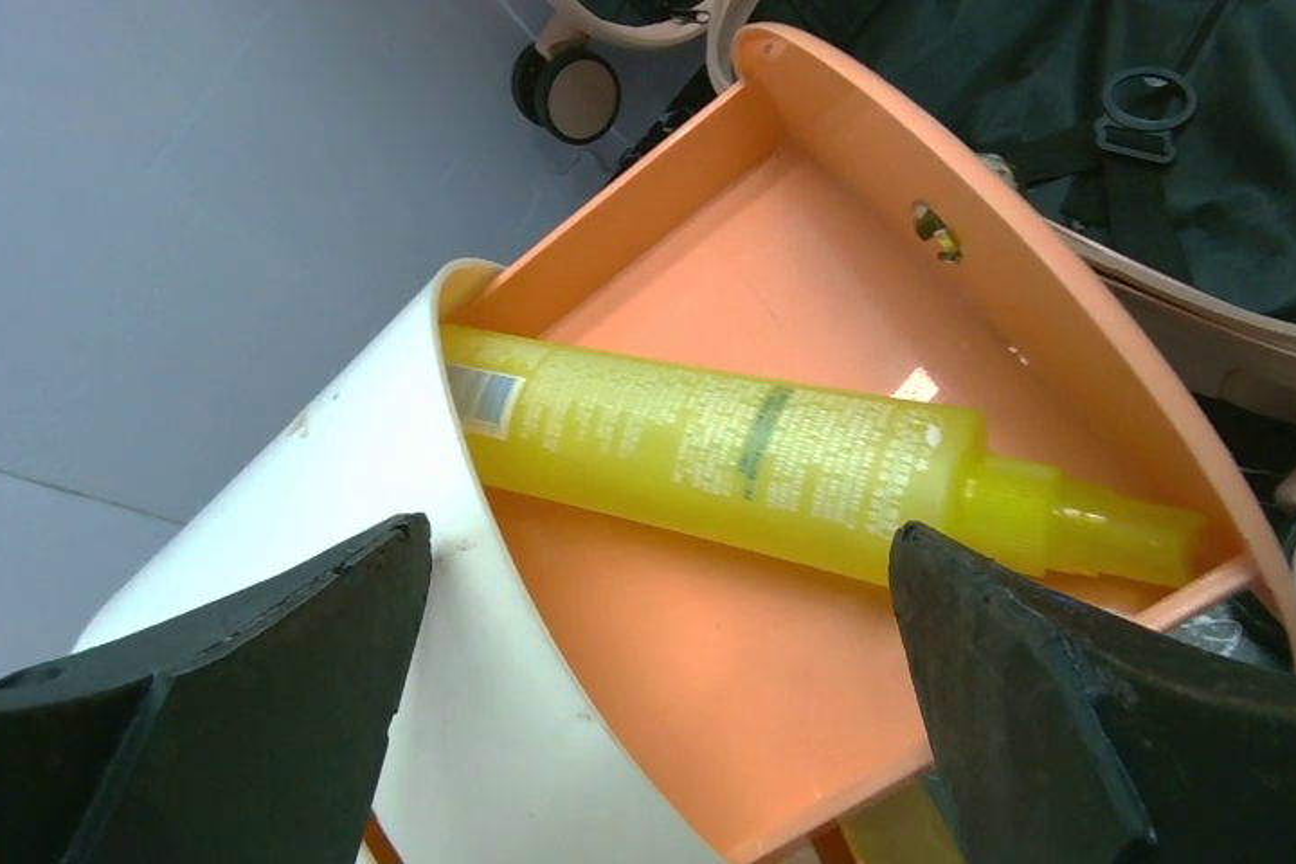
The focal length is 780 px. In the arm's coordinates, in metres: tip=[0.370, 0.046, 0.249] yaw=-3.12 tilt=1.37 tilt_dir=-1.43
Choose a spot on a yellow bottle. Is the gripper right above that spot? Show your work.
Yellow bottle: pixel (782, 468)
Where the gripper would land: (783, 603)
Error right in the image: about 0.015 m
Error up in the image: about 0.021 m
Image right, in the arm's axes = (cos(yaw), sin(yaw)) = (cos(-3.12), sin(-3.12)) = (-1.000, -0.022)
Image up, in the arm's axes = (-sin(yaw), cos(yaw)) = (0.022, -1.000)
Move = error right * image right + error up * image up = 0.015 * (-1.000, -0.022) + 0.021 * (0.022, -1.000) = (-0.015, -0.021) m
Target = tip + move = (0.370, 0.046) + (-0.015, -0.021) = (0.355, 0.025) m
Length of the move = sqrt((-0.015)^2 + (-0.021)^2) = 0.026 m
Lined up (within 0.02 m)? 0.026 >= 0.02, so no
